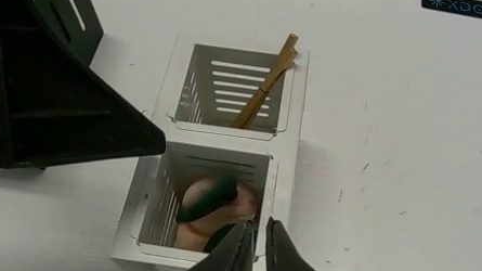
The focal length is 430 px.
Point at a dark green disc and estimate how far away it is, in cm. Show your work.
Position in the image: (207, 198)
Edge pixels: (177, 214), (238, 184)
Span in the image = √((238 − 177)² + (214 − 184)²) = 68 px
Physical span ≈ 5.6 cm
Depth = focal length × physical span / span in the image = 430 × 5.6 / 68 = 35.4 cm
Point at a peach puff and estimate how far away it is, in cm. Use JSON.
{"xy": [247, 204], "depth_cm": 34.0}
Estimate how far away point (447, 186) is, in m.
0.437
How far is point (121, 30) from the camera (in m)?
0.508
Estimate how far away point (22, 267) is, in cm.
37.9
